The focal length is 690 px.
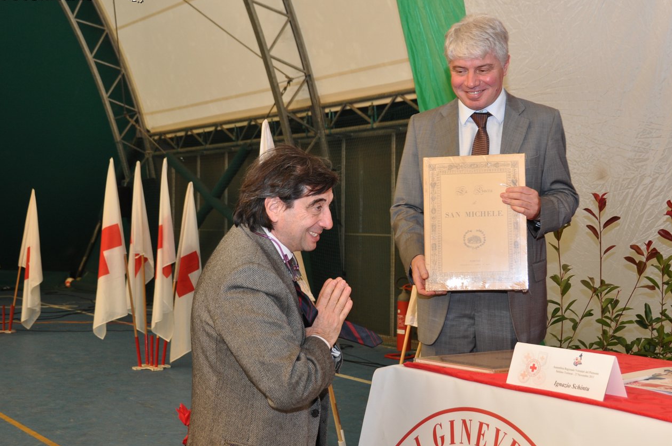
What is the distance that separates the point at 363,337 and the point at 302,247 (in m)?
6.13

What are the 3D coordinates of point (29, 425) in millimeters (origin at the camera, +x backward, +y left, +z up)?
(-4504, 1981, -1314)

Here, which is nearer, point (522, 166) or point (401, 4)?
point (522, 166)

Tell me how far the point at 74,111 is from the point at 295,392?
483 inches

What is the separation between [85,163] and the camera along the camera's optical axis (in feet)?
43.1

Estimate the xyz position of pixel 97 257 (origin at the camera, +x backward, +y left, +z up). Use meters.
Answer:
(-14.00, 4.78, -0.69)

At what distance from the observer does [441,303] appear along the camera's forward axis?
196cm

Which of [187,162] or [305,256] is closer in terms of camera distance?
[305,256]

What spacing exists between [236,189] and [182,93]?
5.91 ft

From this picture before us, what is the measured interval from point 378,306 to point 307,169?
6479mm

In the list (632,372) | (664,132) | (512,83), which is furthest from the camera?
(512,83)

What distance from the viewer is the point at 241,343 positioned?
149cm

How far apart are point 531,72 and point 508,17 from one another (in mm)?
438

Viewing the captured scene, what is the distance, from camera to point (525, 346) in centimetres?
146

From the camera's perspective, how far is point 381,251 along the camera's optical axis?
26.5 ft

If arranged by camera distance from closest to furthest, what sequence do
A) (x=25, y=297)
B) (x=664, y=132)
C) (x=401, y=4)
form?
1. (x=664, y=132)
2. (x=401, y=4)
3. (x=25, y=297)

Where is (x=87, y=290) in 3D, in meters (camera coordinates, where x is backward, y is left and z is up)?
(-13.38, 4.75, -1.30)

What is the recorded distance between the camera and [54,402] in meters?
5.14

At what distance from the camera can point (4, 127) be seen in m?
12.3

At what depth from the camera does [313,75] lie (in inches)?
334

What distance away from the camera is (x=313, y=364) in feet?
5.02

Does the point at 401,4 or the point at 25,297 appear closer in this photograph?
the point at 401,4

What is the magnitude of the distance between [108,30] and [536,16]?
9.16 metres
